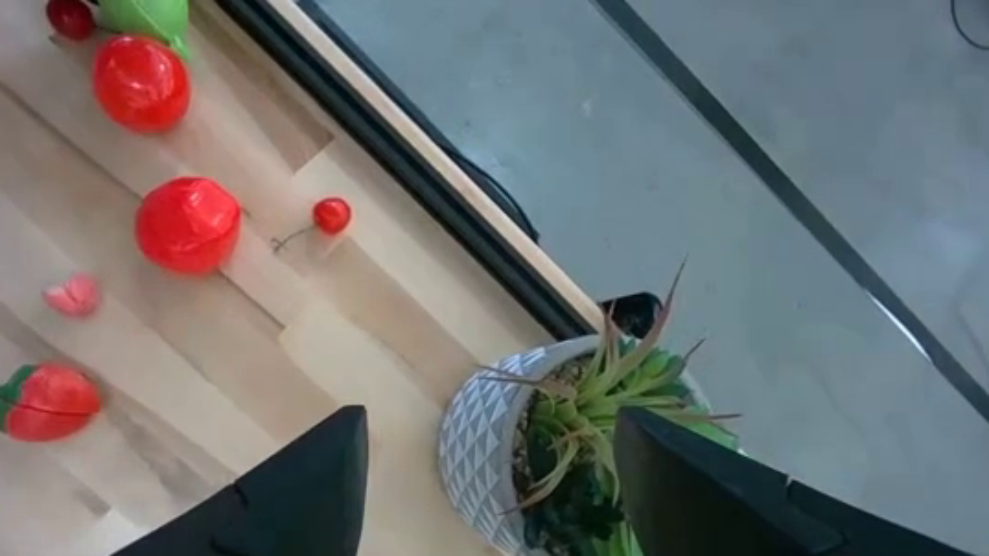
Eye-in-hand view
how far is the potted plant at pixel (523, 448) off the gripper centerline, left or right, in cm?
Right: 2.5 cm.
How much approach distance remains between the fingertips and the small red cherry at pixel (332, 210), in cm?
29.5 cm.
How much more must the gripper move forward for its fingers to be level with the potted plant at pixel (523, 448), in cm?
15.7 cm.
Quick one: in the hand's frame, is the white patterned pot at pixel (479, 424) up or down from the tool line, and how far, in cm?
Down: 10.7 cm.
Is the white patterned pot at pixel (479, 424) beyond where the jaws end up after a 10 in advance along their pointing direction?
Nope.
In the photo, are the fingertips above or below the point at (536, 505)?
Above.
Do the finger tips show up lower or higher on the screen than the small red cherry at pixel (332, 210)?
Lower.
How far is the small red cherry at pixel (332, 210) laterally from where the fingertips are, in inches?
Left: 3.4 in.
